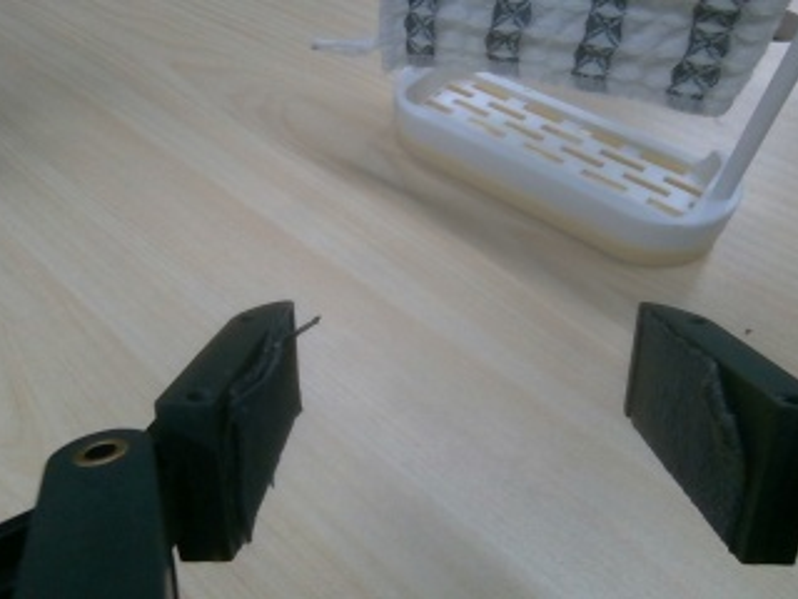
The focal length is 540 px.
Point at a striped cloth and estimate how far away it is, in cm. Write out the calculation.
Pixel: (669, 53)
Endpoints: (382, 57), (759, 57)
Span in pixels = 759 - 382 = 377 px
Actual span: about 13.4 cm
Distance = focal length * actual span / span in pixels = 540 * 13.4 / 377 = 19.2 cm
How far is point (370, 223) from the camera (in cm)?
24.8
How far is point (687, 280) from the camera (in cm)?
22.4
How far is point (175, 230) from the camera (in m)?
0.248
